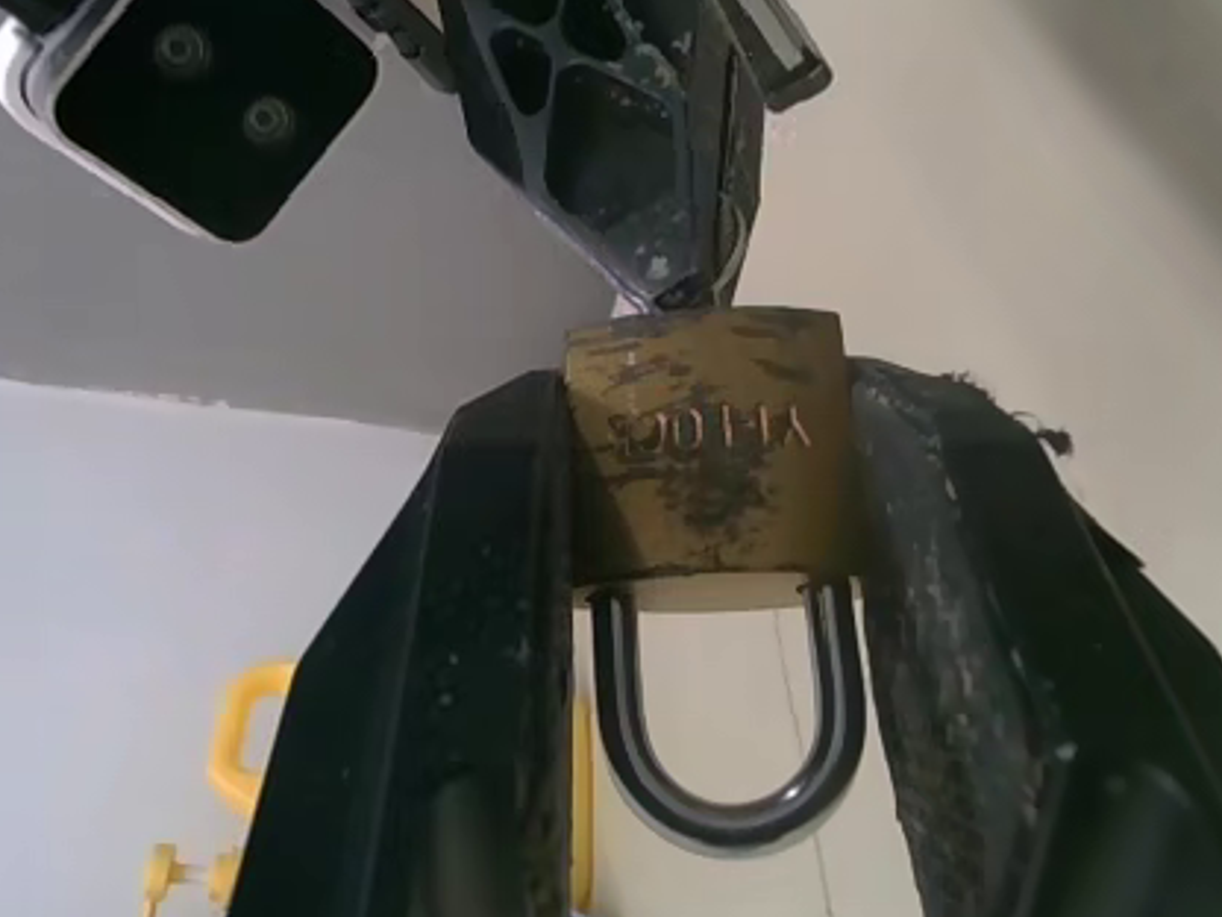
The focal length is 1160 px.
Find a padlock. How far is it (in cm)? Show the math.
Pixel: (715, 465)
Opposite edges: (710, 310), (734, 853)
Apparent size = √((734 - 710)² + (853 - 310)²) = 544 px
Real size ≈ 4.2 cm
Depth = focal length · real size / apparent size = 1160 · 4.2 / 544 = 9.0 cm
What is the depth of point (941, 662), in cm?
7.1
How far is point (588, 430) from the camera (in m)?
0.09
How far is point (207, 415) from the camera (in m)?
0.87
